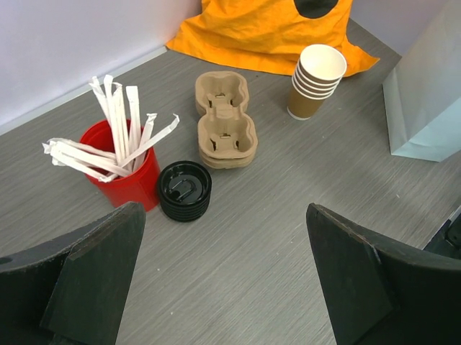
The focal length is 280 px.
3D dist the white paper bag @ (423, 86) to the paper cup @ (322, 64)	20 cm
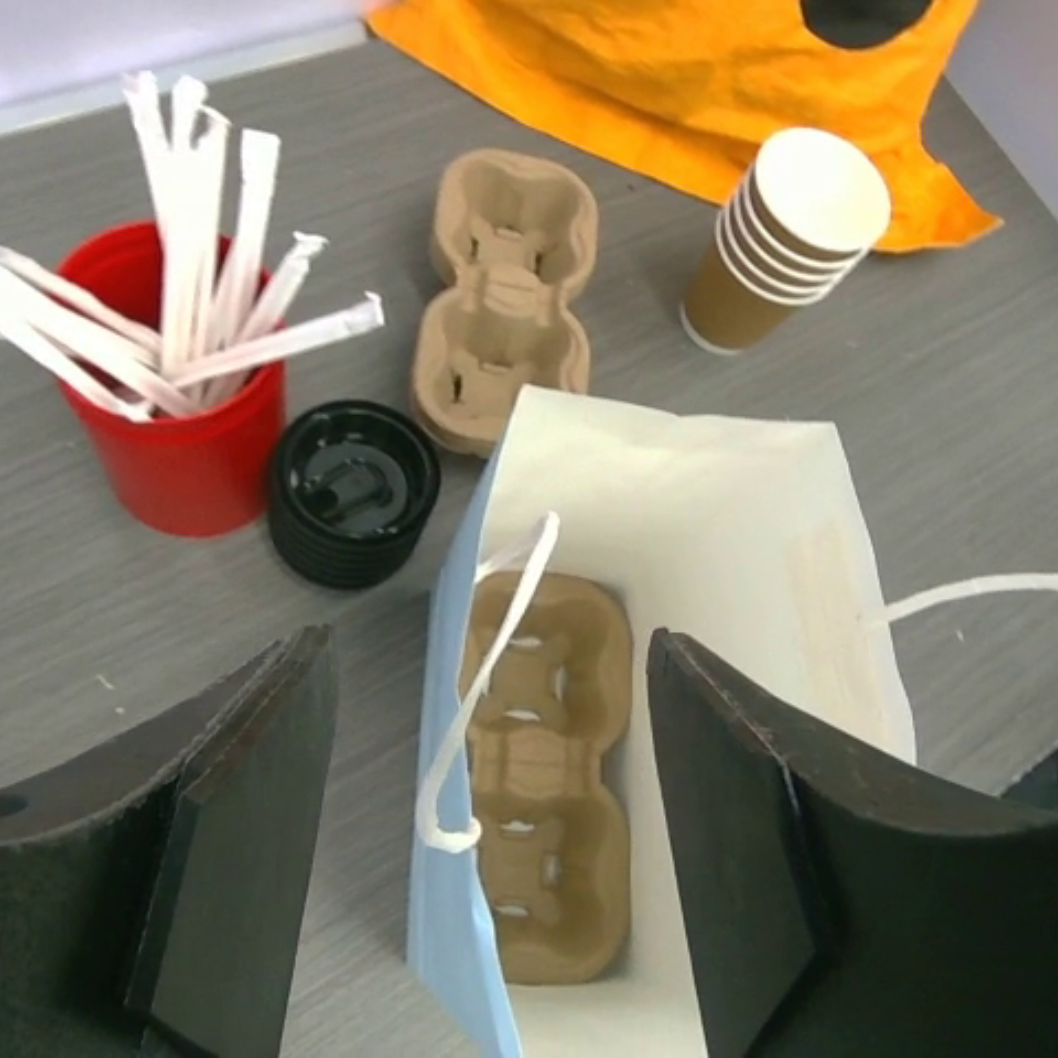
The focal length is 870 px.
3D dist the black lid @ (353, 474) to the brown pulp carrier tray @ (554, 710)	18 cm
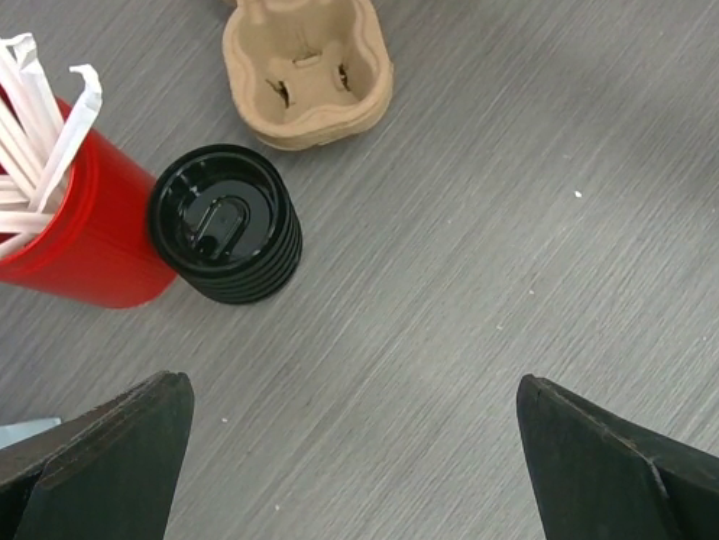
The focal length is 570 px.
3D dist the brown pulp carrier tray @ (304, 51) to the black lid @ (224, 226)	15 cm
